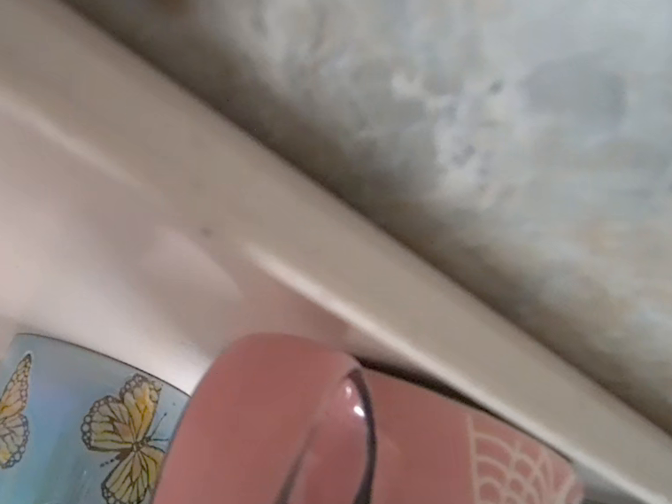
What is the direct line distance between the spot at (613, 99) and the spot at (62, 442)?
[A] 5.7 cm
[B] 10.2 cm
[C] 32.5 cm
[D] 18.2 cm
[D] 18.2 cm
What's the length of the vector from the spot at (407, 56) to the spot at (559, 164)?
1.8 cm
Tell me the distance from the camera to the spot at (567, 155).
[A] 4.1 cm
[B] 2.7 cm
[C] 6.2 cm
[C] 6.2 cm
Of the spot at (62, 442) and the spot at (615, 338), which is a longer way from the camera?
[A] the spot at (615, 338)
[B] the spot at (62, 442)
[B] the spot at (62, 442)
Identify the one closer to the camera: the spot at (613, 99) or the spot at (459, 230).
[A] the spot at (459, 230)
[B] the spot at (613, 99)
[B] the spot at (613, 99)
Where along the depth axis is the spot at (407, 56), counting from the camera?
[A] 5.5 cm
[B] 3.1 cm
[A] 5.5 cm
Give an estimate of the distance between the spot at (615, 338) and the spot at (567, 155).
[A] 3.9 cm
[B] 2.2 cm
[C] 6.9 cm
[A] 3.9 cm
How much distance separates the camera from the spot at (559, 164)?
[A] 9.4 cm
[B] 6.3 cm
[B] 6.3 cm
